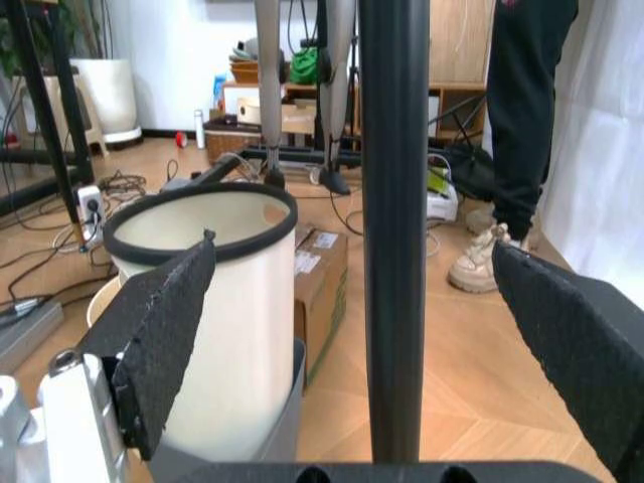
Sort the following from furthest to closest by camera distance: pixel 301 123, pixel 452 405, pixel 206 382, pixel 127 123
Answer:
1. pixel 127 123
2. pixel 301 123
3. pixel 452 405
4. pixel 206 382

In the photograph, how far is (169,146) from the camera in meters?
2.601

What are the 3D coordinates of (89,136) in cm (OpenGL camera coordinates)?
(-165.0, 56.4, -228.6)

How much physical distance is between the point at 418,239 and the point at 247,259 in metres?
0.168

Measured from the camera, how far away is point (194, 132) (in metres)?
2.763

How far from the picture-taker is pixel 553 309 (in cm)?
9.4

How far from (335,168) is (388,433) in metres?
1.068

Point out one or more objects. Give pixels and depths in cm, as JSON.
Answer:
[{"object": "table leg", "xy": [394, 222], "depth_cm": 22.6}]

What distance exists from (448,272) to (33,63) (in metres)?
1.584

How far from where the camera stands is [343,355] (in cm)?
85.1

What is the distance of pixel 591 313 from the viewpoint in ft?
0.271

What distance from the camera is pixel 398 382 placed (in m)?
0.256

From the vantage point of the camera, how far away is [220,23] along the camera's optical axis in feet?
8.056

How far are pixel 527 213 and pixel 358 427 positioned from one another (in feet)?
2.513

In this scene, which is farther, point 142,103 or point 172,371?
point 142,103

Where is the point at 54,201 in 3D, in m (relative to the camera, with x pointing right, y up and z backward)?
(-1.394, 0.158, -1.680)

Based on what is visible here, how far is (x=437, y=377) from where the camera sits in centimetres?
78.4

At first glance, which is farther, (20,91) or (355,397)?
(20,91)
